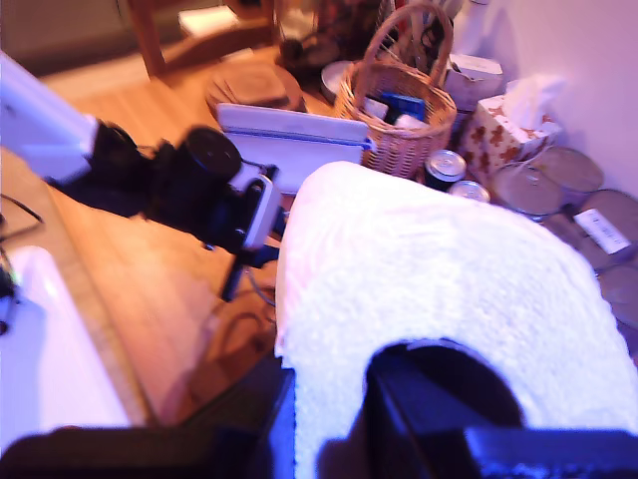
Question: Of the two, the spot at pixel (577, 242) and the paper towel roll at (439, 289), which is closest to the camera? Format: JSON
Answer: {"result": "paper towel roll at (439, 289)"}

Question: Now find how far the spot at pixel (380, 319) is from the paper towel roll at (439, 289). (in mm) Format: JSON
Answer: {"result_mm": 13}

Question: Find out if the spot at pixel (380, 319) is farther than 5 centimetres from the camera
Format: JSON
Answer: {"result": true}

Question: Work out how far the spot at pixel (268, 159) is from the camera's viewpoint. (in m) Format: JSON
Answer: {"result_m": 0.710}

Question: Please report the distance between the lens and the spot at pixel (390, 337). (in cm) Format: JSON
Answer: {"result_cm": 9.0}

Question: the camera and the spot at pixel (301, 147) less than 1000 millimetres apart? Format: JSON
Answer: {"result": true}

